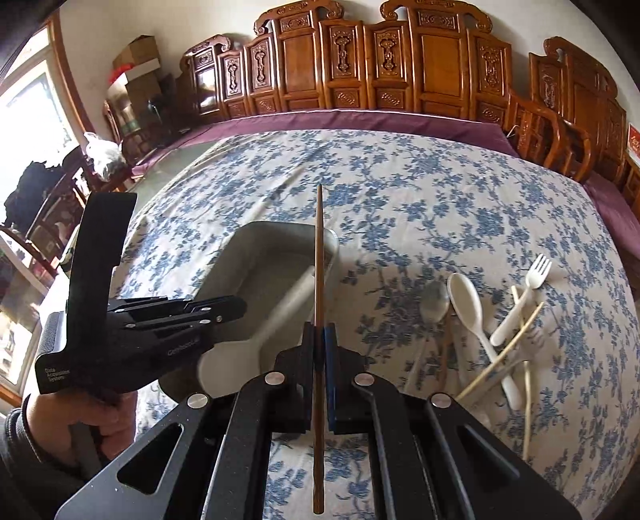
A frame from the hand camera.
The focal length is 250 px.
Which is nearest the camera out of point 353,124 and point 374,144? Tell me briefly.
Should be point 374,144.
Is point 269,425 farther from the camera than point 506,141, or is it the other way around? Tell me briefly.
Probably point 506,141.
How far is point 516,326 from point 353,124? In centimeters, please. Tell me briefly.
They're about 92.3 centimeters apart.
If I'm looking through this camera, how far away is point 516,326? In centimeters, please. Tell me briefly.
I'd say 19.8 centimeters.
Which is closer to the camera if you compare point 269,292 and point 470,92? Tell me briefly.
The closer one is point 269,292.
